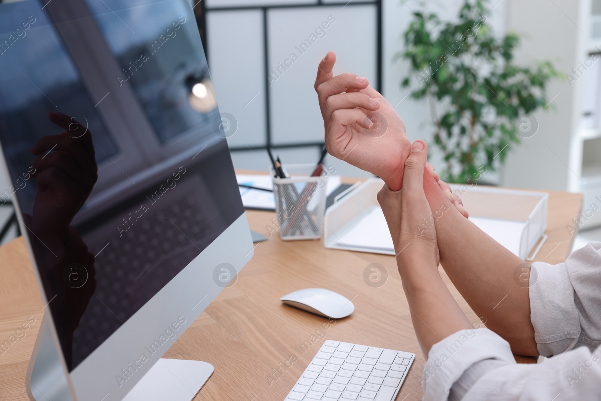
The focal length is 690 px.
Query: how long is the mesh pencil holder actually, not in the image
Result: 10.6 cm
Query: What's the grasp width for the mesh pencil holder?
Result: 7.1 cm
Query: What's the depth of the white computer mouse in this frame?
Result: 76.7 cm
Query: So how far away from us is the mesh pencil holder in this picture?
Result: 97.1 cm
